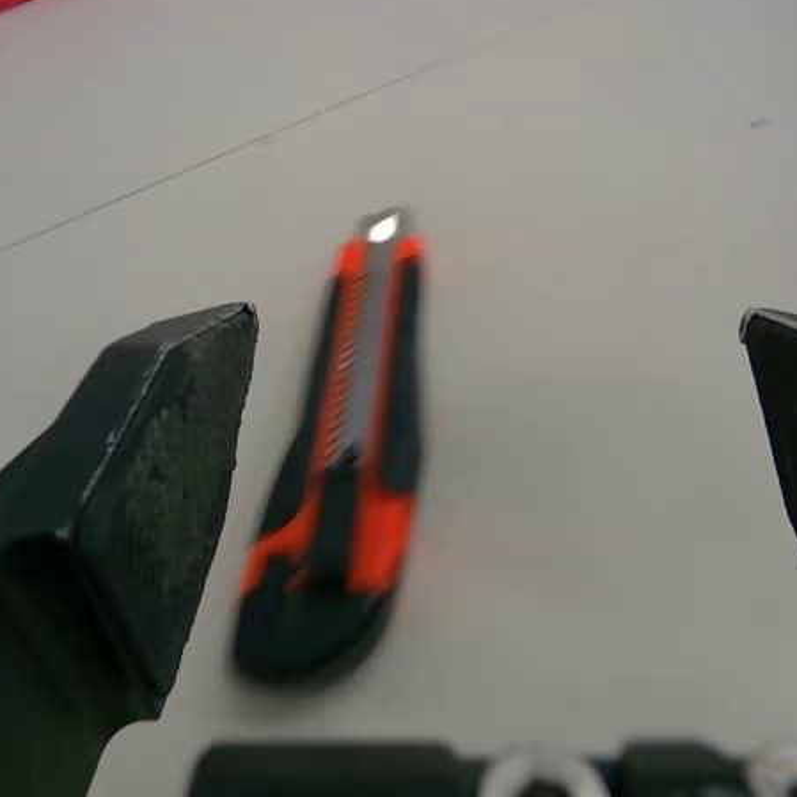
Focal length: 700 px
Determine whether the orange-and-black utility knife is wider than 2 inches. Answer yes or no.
No.

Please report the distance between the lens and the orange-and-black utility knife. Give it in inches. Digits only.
7

